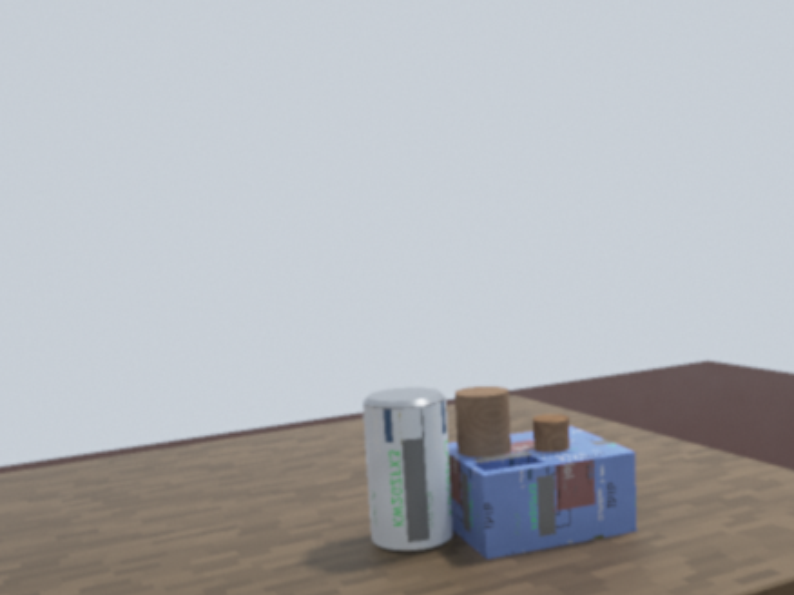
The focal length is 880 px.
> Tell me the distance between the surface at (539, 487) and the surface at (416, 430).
0.10 m
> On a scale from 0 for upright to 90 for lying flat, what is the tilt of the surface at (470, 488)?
0 deg
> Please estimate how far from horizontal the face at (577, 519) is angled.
90 deg
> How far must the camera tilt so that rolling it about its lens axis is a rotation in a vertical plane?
4 deg
